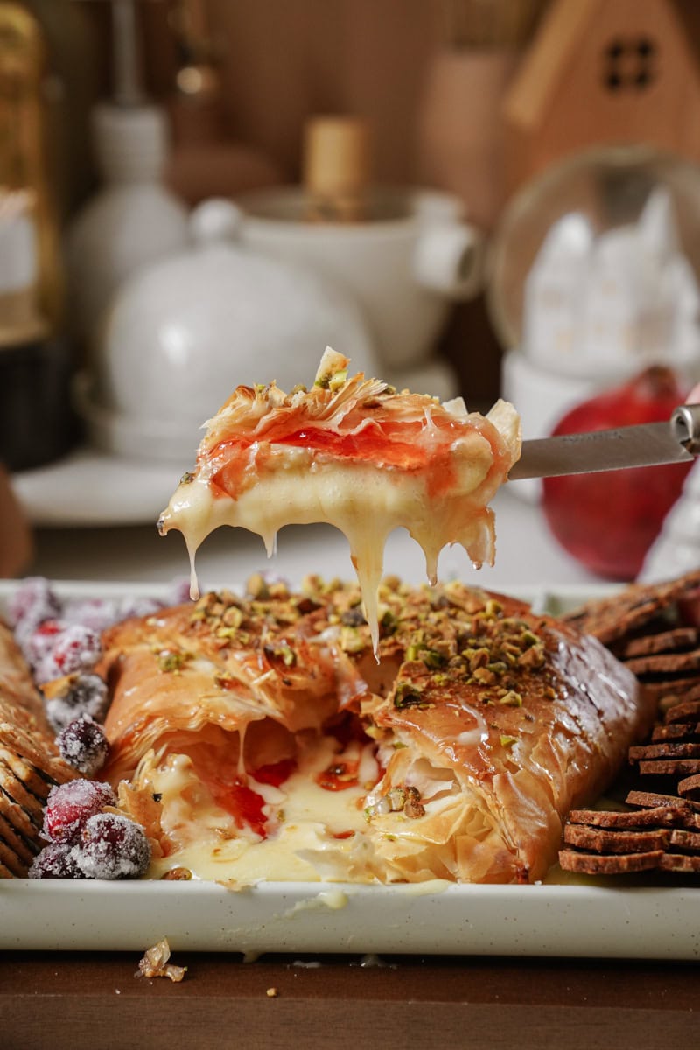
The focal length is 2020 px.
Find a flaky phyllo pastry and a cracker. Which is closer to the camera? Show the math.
Flaky phyllo pastry: pixel (362, 733), depth ≈ 63.2 cm
Cracker: pixel (632, 817), depth ≈ 57.1 cm
Compare the depths: 57.1 < 63.2
Closer to the camera: cracker
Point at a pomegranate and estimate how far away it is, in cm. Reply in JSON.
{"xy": [616, 495], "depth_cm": 83.8}
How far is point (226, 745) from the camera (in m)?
0.620
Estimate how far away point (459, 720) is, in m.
0.589
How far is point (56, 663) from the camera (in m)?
0.650
